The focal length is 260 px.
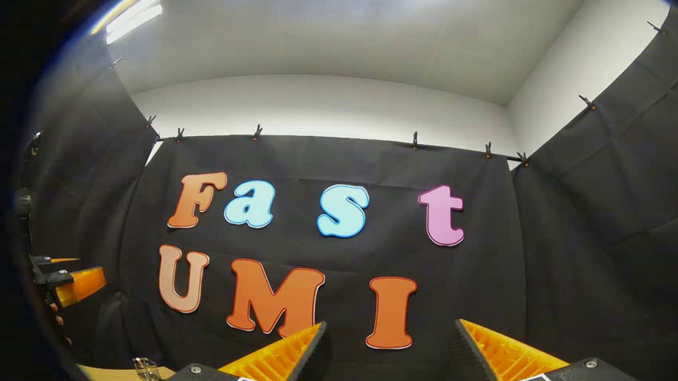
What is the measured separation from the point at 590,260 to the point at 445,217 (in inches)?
23.69

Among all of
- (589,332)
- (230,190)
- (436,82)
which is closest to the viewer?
(589,332)

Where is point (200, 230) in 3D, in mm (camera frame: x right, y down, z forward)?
(-578, 156, 963)

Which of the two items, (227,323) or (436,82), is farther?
(436,82)

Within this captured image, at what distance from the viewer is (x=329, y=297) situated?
2.626 feet

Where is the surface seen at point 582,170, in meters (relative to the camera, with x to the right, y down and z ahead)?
(0.947, -0.147, 0.712)

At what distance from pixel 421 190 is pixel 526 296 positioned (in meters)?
0.658

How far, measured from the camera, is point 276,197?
1.045 meters

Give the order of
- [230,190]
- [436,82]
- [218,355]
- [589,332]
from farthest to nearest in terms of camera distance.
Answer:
[436,82] → [230,190] → [218,355] → [589,332]

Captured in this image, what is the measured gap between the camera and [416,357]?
2.158 ft

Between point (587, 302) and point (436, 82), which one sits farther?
point (436, 82)

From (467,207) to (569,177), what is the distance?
1.596 feet

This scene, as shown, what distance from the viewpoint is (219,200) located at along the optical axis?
105.1 centimetres

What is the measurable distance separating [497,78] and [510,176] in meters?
2.119

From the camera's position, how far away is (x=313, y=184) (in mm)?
1069

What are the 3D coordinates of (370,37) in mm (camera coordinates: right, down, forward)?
(222, -1745, 2202)

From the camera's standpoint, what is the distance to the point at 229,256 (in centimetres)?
90.0

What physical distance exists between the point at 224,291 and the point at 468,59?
2.982 metres

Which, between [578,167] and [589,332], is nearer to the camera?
[589,332]

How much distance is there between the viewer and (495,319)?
0.701 m

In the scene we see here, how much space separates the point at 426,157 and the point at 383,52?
192.4 centimetres

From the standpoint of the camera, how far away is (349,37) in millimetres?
2221

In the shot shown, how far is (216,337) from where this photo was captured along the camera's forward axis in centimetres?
71.7
